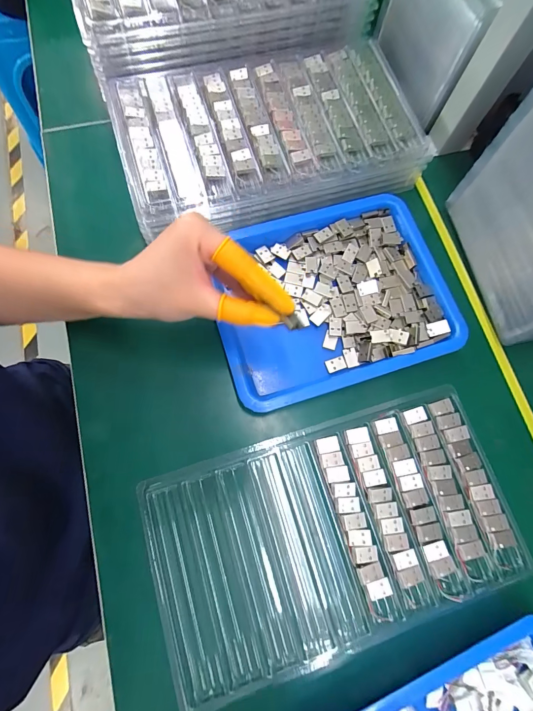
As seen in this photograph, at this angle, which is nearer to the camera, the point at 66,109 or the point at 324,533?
the point at 324,533

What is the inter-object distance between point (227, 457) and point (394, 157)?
0.329 m

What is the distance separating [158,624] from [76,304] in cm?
25.0

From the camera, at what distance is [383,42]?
44.0 cm

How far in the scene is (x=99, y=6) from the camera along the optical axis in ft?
1.027

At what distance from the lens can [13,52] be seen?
884 millimetres

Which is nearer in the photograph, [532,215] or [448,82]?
[448,82]

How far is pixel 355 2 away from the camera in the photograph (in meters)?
0.338

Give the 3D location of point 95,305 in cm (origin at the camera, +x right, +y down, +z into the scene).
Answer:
(-12.5, -3.6, 24.1)

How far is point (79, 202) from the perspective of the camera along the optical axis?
13.43 inches

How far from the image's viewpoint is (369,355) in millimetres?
301

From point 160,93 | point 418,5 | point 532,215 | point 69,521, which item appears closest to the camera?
point 69,521

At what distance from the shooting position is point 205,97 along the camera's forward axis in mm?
336

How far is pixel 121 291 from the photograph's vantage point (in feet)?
0.728

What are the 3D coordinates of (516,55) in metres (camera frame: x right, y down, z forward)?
(0.216, -0.259, 0.286)

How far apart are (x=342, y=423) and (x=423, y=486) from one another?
3.27 inches

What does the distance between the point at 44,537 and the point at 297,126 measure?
436mm

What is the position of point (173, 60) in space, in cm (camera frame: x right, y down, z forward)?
(-9.5, -30.0, 33.7)

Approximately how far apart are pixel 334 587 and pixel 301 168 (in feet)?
1.225

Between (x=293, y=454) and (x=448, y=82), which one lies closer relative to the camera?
(x=293, y=454)

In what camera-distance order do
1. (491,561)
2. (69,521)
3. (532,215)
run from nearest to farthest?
(491,561) < (69,521) < (532,215)

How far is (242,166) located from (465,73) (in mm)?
238

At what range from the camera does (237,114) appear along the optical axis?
328 millimetres
